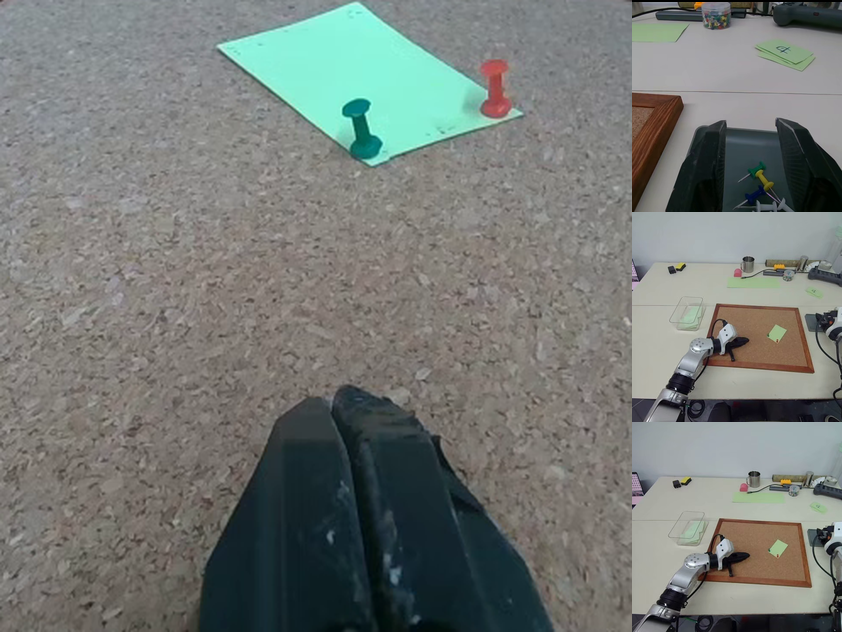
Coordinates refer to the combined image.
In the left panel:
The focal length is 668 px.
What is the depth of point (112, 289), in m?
0.129
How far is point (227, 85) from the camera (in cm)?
18.3
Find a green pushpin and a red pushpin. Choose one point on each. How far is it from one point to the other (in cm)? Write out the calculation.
Green pushpin: at (361, 129), depth ≈ 15.7 cm
Red pushpin: at (496, 87), depth ≈ 17.0 cm
Offset across the image ≈ 4.0 cm
Depth offset = 17.0 - 15.7 = 1.3 cm
Total distance = sqrt(offset across the image^2 + depth offset^2) = sqrt(4.0^2 + 1.3^2) = 4.2 cm
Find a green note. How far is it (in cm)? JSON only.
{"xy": [356, 77], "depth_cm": 18.5}
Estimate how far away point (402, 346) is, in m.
0.119
